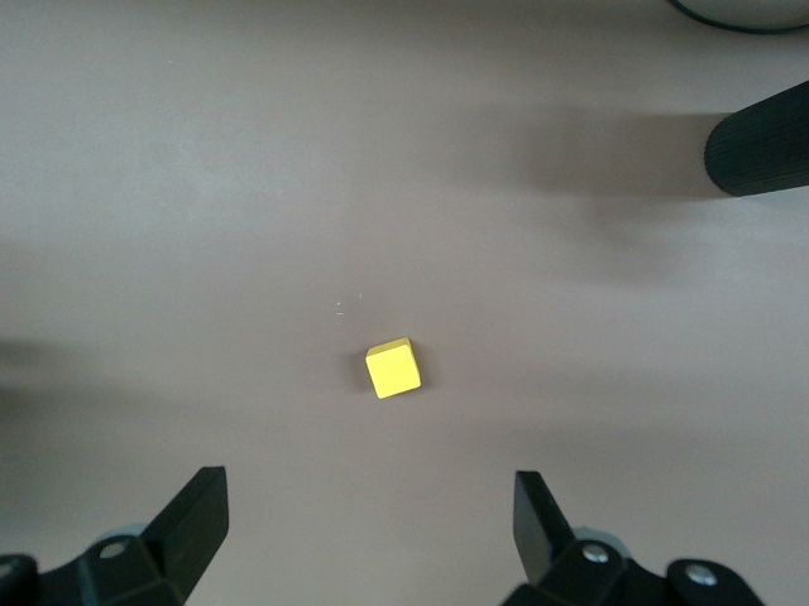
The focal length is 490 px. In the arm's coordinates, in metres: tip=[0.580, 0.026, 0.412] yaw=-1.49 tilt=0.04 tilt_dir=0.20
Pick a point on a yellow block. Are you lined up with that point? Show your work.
Yellow block: pixel (392, 360)
Where the gripper would land: (397, 328)
Error right in the image ≈ -0.005 m
Error up in the image ≈ -0.028 m
Image right, in the arm's axes = (cos(yaw), sin(yaw)) = (cos(-1.49), sin(-1.49)) = (0.081, -0.997)
Image up, in the arm's axes = (-sin(yaw), cos(yaw)) = (0.997, 0.081)
Move = error right × image right + error up × image up = -0.005 × (0.081, -0.997) + (-0.028) × (0.997, 0.081) = (-0.028, 0.003) m
Target = tip + move = (0.580, 0.026) + (-0.028, 0.003) = (0.552, 0.029) m
Length of the move = √((-0.028)² + 0.003²) = 0.028 m
Lined up (within 0.02 m)? 0.028 ≥ 0.02, so no
